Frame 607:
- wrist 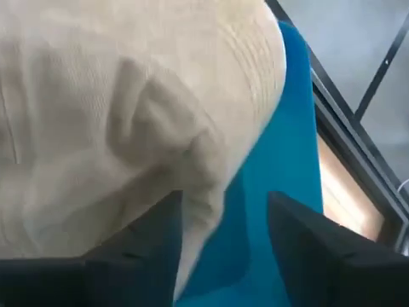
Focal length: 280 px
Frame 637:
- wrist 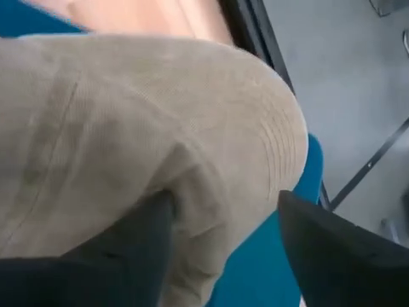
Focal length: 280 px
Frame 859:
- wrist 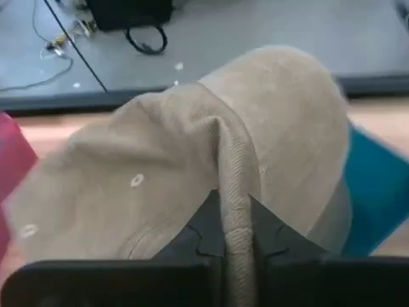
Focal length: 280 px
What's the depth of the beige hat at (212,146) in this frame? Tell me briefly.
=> Depth: 118 mm.
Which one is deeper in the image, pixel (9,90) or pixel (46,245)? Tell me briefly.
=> Pixel (9,90) is more distant.
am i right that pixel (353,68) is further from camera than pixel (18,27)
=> no
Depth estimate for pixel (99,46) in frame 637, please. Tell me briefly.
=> Approximately 95 mm.
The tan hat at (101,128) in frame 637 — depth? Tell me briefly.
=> It's about 88 mm away.
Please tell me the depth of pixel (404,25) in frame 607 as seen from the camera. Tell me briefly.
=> The depth is 2072 mm.
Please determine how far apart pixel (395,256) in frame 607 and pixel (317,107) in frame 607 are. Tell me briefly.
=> Close to 210 mm.
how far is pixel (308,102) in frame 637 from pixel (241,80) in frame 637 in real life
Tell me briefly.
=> My estimate is 1663 mm.
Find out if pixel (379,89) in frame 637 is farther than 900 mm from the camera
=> yes
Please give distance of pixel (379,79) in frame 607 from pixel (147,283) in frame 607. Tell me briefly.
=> Straight line: 2254 mm.
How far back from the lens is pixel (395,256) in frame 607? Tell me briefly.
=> 61 mm.
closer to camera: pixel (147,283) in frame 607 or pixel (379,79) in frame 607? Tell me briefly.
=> Going with pixel (147,283) in frame 607.
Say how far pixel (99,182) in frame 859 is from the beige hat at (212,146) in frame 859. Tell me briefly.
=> roughly 79 mm
